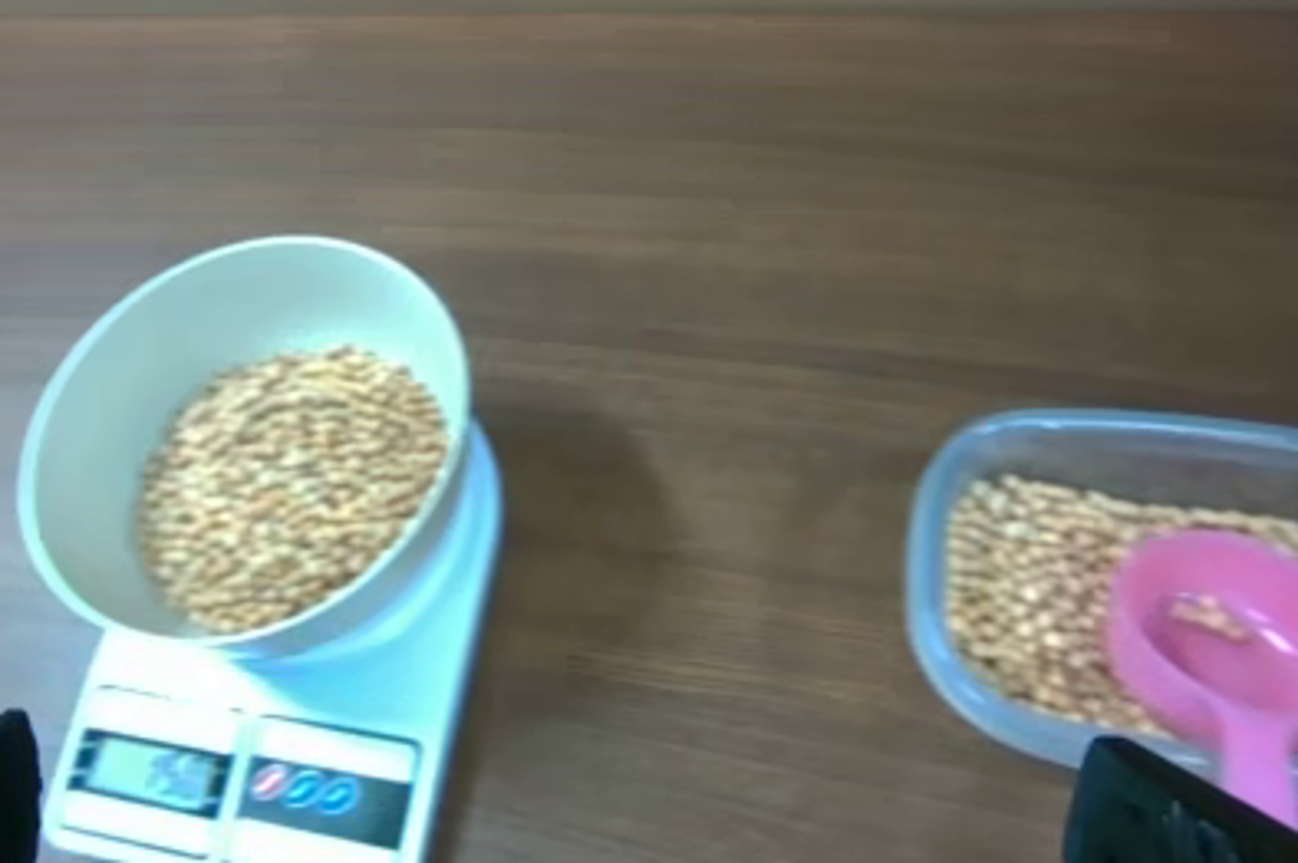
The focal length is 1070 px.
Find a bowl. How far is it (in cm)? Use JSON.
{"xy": [261, 298], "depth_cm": 44.3}
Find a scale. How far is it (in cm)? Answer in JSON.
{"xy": [248, 775], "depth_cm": 40.3}
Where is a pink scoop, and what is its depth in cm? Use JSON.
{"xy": [1260, 693], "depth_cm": 32.2}
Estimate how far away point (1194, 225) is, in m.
0.479
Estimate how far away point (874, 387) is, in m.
0.464
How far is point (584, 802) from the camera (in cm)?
39.6
